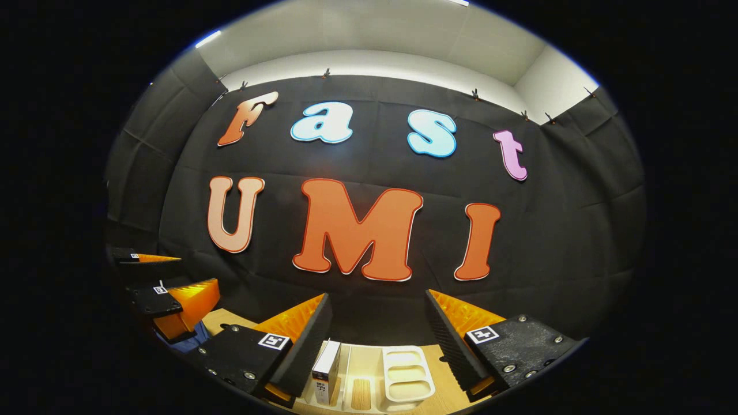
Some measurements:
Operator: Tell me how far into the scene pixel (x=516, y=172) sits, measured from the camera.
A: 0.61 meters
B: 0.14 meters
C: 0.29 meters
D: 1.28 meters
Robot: A: 0.61 meters
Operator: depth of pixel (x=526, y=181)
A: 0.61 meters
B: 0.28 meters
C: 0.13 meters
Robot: A: 0.61 meters
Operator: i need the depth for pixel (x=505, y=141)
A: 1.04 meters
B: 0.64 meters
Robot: B: 0.64 meters
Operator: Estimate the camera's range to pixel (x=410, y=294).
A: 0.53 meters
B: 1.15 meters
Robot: A: 0.53 meters
